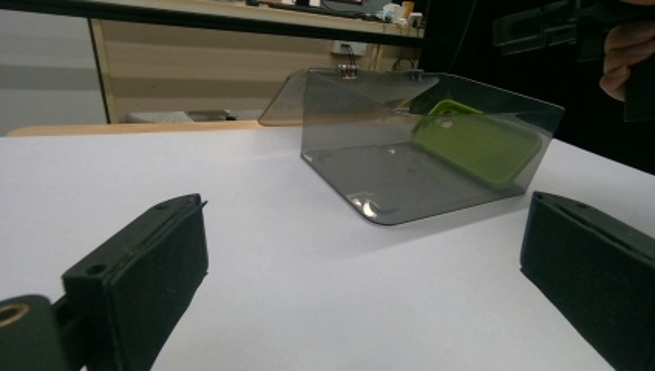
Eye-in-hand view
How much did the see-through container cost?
The photo can't tell me its price.
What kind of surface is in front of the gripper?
A smooth white tabletop.
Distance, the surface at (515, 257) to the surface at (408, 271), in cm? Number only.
9.7
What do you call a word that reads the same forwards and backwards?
A word that reads the same in both directions is called a palindrome.
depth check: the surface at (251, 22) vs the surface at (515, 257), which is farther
surface at (251, 22)
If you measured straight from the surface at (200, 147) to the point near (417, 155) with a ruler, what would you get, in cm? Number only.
24.6
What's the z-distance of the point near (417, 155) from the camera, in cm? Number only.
26.1
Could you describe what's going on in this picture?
A transparent grey plastic container with a flat green item inside sits on a white surface, with two dark gripper fingers reaching in from the sides. At the upper right, a hand is holding a black device. A cluttered shelf or table can be seen in the background.
